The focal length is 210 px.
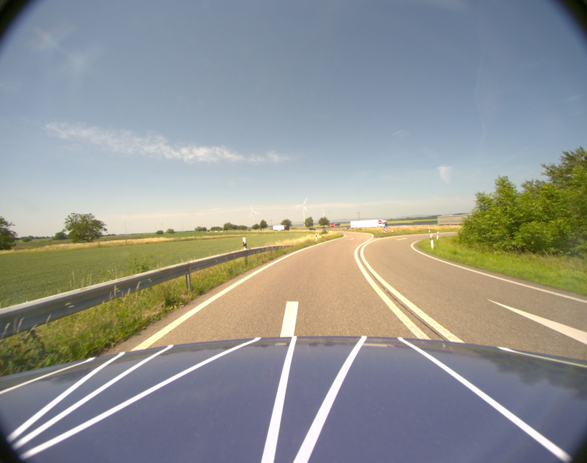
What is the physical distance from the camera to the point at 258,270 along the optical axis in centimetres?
860

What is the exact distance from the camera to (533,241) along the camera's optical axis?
10323 mm

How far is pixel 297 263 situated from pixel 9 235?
97.2 metres

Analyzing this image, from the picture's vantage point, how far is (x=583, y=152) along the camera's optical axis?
54.1ft

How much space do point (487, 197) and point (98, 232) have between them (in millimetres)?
100052

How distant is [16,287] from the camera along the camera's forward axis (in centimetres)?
1618

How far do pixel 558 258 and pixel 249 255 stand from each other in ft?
47.3

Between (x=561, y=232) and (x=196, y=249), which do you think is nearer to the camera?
(x=561, y=232)

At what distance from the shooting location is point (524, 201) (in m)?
11.8

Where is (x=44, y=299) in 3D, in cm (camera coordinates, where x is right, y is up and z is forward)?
(-1555, -408, 1280)

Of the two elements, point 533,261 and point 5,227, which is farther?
point 5,227

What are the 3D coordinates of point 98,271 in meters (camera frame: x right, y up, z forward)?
(-20.06, -3.87, 21.12)

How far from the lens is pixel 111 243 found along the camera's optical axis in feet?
183

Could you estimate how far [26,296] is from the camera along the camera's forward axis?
13621 millimetres

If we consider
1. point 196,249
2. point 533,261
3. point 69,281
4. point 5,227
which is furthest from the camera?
point 5,227

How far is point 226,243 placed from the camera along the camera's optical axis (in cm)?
4879

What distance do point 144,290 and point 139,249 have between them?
153 ft

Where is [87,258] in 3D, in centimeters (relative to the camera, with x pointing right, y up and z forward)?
(-3149, -372, 3134)

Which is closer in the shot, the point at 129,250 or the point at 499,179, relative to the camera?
the point at 499,179

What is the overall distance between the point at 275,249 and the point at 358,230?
62.1 metres

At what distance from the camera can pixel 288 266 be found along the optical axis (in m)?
9.58

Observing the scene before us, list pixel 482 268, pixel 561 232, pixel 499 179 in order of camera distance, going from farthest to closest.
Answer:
pixel 499 179, pixel 561 232, pixel 482 268

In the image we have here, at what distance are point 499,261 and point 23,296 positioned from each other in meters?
28.3
